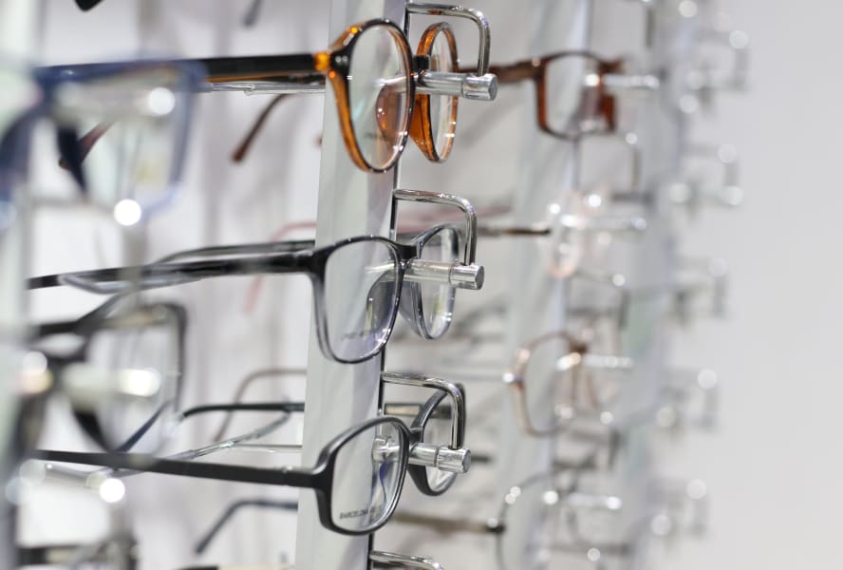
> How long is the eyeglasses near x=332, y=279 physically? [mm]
about 135 mm
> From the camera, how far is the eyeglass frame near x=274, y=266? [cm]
about 44.8 cm
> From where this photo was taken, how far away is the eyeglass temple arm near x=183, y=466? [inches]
about 17.4 in
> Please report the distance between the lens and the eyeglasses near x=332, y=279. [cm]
about 46.7 cm
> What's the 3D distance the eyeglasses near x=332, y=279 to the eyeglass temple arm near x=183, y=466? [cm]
about 7.2 cm
